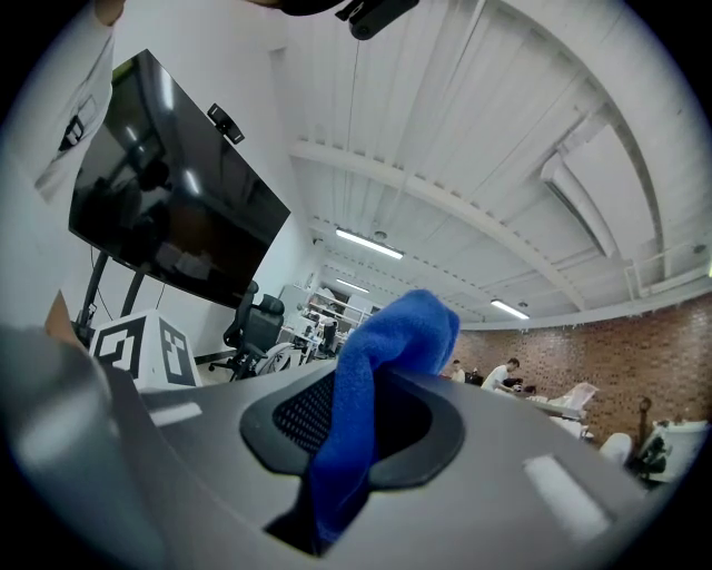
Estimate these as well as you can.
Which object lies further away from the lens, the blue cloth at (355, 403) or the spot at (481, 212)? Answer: the spot at (481, 212)
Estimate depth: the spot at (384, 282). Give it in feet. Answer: about 14.7 ft
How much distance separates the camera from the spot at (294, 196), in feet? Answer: about 7.8 ft
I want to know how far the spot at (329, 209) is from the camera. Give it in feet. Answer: about 9.5 ft
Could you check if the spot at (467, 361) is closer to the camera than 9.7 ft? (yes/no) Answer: no
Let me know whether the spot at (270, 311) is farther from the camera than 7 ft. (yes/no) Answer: no
